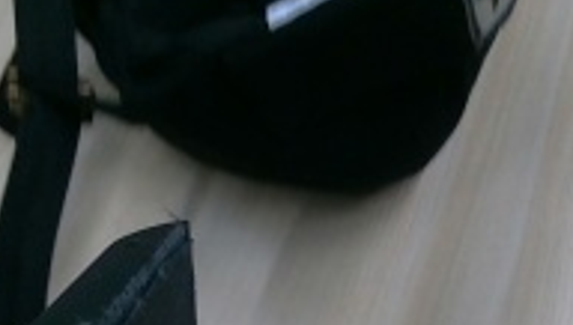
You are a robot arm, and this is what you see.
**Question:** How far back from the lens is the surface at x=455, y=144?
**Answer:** 24.3 cm or so.

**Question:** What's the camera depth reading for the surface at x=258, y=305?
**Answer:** 22.0 cm from the camera.

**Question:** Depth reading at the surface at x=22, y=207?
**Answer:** I'd say 23.6 cm.

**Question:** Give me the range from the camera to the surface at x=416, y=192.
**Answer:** Roughly 23.4 cm from the viewpoint.

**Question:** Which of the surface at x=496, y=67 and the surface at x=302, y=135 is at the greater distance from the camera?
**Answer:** That would be the surface at x=496, y=67.

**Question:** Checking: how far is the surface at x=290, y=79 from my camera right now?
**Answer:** Approximately 16.8 cm.

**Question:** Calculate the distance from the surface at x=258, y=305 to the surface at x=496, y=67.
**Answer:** 13.6 cm or so.

